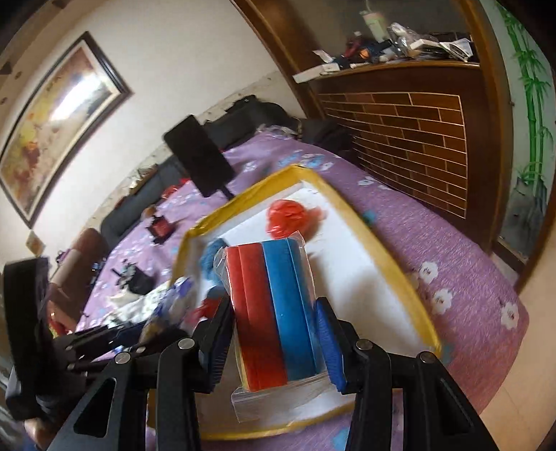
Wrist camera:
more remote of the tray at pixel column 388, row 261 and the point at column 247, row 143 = point at column 247, row 143
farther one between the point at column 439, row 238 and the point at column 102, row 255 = point at column 102, row 255
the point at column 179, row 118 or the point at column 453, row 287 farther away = point at column 179, row 118
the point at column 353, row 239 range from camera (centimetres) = 22
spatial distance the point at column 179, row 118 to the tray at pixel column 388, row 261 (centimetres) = 191
